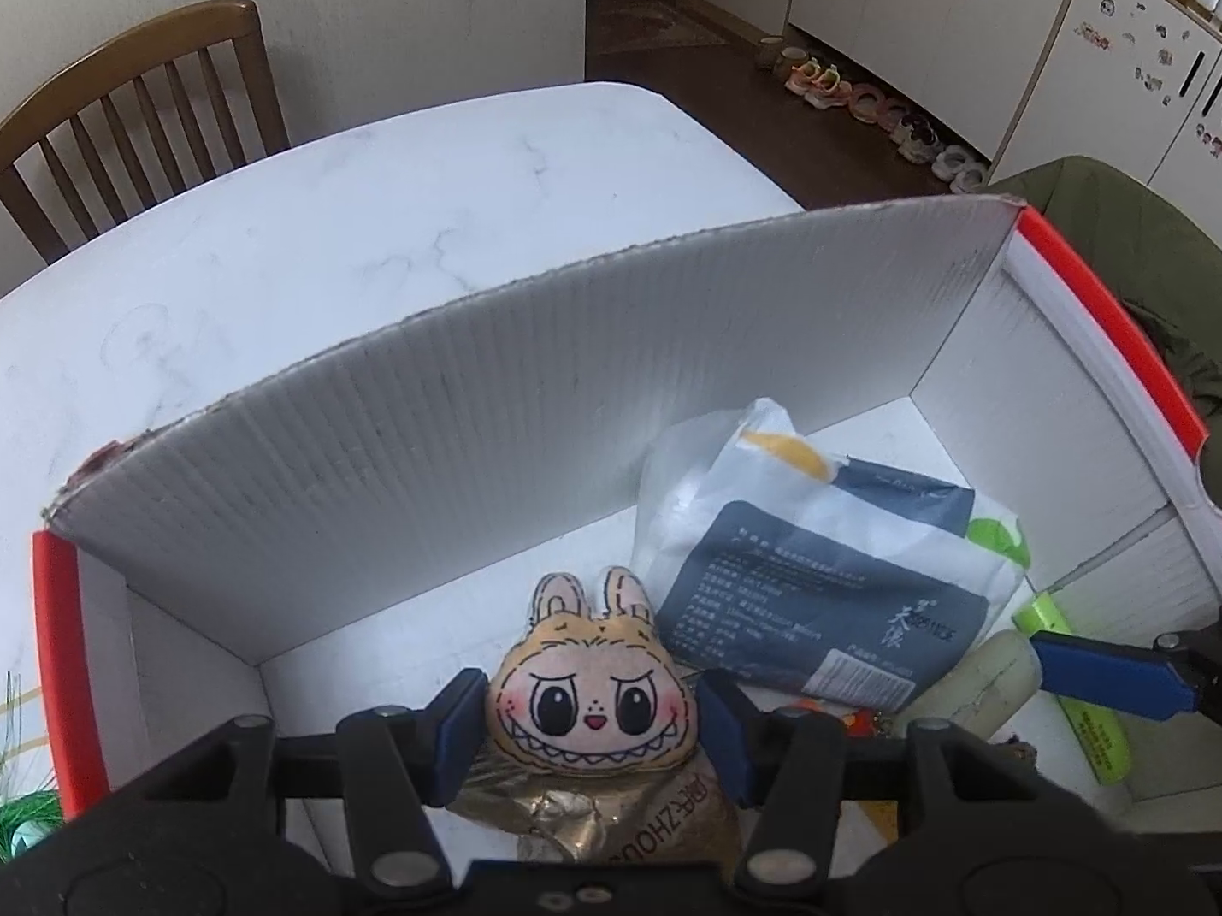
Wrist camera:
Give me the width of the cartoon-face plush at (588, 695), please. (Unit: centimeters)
approximately 4.3 cm
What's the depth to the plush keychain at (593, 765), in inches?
approximately 5.4 in
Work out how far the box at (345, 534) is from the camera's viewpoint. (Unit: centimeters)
approximately 15.6 cm
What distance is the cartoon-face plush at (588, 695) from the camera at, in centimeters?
approximately 14.1 cm
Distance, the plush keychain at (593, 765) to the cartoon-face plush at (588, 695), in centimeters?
approximately 1.6 cm
